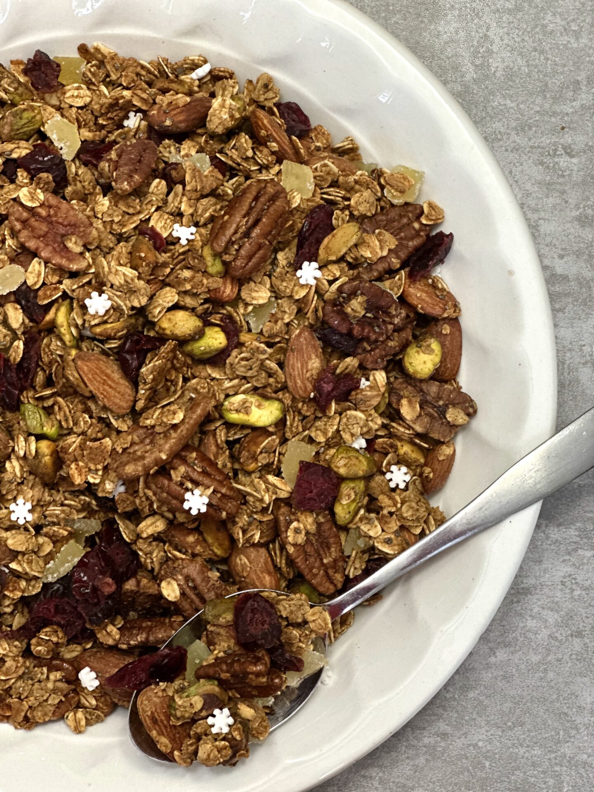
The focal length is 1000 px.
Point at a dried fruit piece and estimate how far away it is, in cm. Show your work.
Location: (150, 669)
Endpoints: (106, 684), (187, 656)
Span in pixels = √((187 − 106)² + (684 − 656)²) = 86 px
Real span ≈ 2.5 cm
Depth = focal length × real span / span in pixels = 1000 × 2.5 / 86 = 29.1 cm
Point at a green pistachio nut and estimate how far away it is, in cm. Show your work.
Location: (252, 410)
Endpoints: (221, 408), (284, 412)
Span in pixels = √((284 − 221)² + (412 − 408)²) = 63 px
Real span ≈ 1.8 cm
Depth = focal length × real span / span in pixels = 1000 × 1.8 / 63 = 28.6 cm
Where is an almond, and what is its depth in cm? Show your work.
Location: (161, 721)
Endpoints: (144, 688), (174, 760)
Span in pixels = √((174 − 144)² + (760 − 688)²) = 78 px
Real span ≈ 2.2 cm
Depth = focal length × real span / span in pixels = 1000 × 2.2 / 78 = 28.2 cm
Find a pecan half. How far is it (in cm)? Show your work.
Location: (161, 442)
Endpoints: (116, 474), (215, 398)
Span in pixels = √((215 − 116)² + (474 − 398)²) = 125 px
Real span ≈ 3.5 cm
Depth = focal length × real span / span in pixels = 1000 × 3.5 / 125 = 28.0 cm
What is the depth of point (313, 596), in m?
0.300
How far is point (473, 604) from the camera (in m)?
0.290
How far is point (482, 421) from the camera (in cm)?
30.4
